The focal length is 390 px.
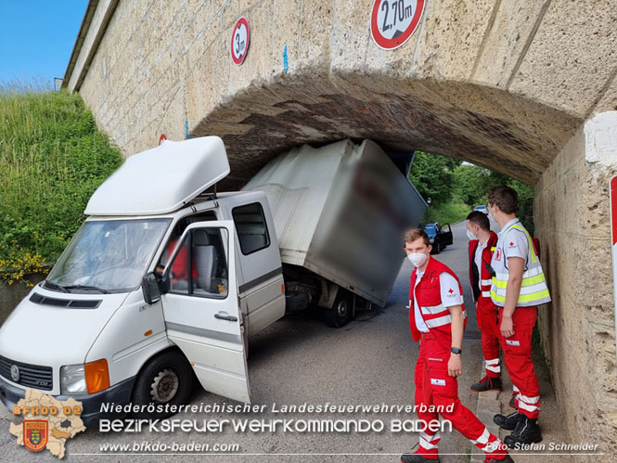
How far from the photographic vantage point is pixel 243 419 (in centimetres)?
373

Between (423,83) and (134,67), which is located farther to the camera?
(134,67)

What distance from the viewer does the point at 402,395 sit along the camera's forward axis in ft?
13.2

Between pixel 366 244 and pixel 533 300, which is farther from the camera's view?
pixel 366 244

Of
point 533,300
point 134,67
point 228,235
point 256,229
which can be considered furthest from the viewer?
point 134,67

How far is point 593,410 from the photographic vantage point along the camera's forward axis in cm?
201

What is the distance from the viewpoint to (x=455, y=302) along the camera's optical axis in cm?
260

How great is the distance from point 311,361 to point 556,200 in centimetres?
335

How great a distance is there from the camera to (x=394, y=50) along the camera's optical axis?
296 cm

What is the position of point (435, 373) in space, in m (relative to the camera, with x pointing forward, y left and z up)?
(2.61, -0.85, -0.95)

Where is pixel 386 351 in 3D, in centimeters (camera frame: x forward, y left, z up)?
(527, -105, -161)

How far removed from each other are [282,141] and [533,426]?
512 centimetres

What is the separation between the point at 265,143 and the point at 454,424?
5.22m

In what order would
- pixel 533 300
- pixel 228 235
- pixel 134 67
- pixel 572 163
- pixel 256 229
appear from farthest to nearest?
pixel 134 67 > pixel 256 229 > pixel 228 235 > pixel 533 300 > pixel 572 163

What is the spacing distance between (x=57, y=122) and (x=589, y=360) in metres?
13.2

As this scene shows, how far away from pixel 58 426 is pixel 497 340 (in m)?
3.95

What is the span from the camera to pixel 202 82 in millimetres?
5918

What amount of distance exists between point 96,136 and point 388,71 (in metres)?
10.4

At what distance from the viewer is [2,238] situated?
20.2ft

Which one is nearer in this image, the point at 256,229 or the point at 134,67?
the point at 256,229

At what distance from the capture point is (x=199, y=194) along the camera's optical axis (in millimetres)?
4199

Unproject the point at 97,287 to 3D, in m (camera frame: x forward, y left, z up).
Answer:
(3.72, 2.00, -0.53)

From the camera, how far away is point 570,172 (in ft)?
7.72
